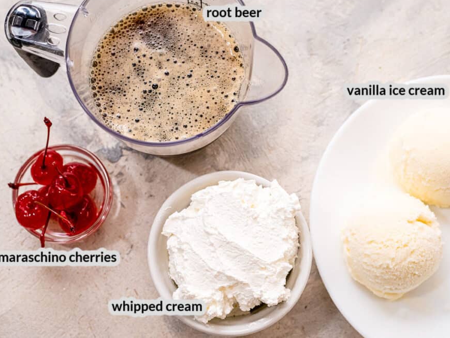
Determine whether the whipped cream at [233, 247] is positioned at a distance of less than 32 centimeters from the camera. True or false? False
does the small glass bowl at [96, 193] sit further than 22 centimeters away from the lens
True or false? True
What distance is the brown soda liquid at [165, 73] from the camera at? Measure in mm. Looks like 518 millimeters.
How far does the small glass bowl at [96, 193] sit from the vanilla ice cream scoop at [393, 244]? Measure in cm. Somewhere around 20.7 centimeters.
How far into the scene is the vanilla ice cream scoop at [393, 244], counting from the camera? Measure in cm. The camera is 50.8 centimeters from the vanilla ice cream scoop at [393, 244].
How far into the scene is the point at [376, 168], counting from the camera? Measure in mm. Somewhere near 537 millimeters.
